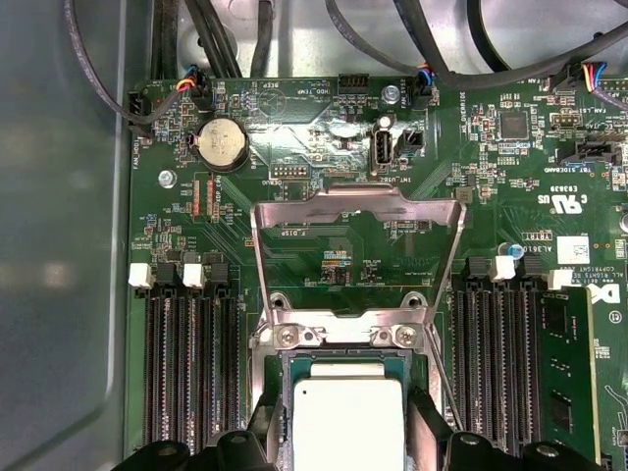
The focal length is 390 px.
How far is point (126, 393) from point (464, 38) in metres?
0.215

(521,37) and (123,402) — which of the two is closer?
(123,402)

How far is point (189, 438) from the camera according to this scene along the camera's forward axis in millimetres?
154

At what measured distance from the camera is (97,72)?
14.5cm

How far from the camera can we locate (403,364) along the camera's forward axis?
0.498ft

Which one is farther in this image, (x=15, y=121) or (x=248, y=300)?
(x=248, y=300)

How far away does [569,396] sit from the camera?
0.134 m

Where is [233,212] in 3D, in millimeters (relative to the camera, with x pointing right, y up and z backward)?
(-33, 12, -162)

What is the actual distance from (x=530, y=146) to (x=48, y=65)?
179 mm

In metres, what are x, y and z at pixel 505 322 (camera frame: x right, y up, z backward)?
(0.077, -0.032, -0.153)

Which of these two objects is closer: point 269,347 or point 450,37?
point 269,347

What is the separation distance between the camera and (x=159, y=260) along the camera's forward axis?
0.161m

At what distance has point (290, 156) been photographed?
163 mm

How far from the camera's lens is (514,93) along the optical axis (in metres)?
0.164

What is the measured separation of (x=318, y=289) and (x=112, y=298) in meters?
0.082

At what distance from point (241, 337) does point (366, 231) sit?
0.067 m

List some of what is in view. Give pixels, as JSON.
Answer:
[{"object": "cpu cover", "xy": [355, 198]}]

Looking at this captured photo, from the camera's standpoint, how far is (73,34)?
0.125 meters
